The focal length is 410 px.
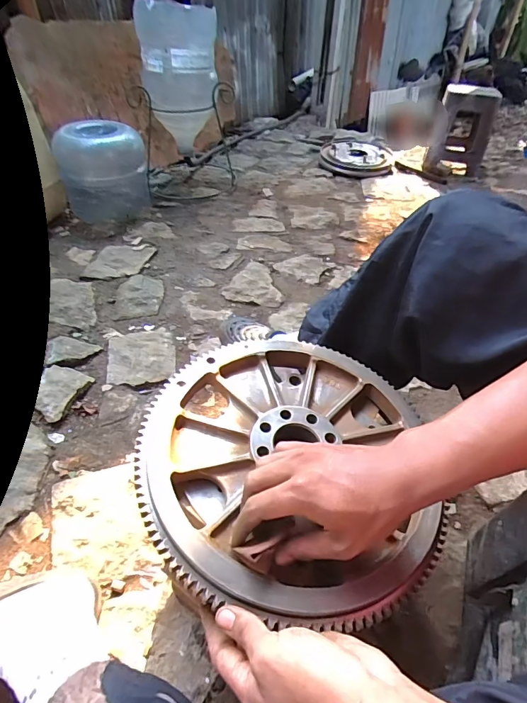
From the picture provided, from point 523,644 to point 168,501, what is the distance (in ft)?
1.218

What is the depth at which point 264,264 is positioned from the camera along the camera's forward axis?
115.7cm

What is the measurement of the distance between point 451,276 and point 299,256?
2.754 feet

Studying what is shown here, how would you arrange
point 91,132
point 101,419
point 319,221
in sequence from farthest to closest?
point 319,221 > point 91,132 > point 101,419

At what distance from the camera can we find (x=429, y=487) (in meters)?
0.306

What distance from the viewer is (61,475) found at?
2.209 ft

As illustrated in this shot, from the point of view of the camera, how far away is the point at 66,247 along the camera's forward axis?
1133 millimetres

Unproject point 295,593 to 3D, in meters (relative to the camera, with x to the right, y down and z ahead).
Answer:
(0.026, 0.195, 0.329)

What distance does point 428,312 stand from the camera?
399 mm

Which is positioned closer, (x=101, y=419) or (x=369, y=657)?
(x=369, y=657)

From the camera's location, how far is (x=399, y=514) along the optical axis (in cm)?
31.1

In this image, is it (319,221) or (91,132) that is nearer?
(91,132)

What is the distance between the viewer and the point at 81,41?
3.782 ft

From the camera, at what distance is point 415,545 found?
0.370 m

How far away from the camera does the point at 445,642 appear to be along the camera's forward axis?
539 millimetres

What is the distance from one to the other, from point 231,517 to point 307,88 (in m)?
2.468

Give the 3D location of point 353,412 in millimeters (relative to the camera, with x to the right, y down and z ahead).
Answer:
(107, 73, 486)

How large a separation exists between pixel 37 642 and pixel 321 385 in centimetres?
42.5

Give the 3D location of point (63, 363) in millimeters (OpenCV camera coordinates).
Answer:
(-407, 25, 831)

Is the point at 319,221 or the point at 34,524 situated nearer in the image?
the point at 34,524

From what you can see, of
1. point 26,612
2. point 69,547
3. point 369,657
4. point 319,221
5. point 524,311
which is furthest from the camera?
point 319,221

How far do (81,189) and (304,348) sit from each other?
0.997 m

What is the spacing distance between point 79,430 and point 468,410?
0.661 meters
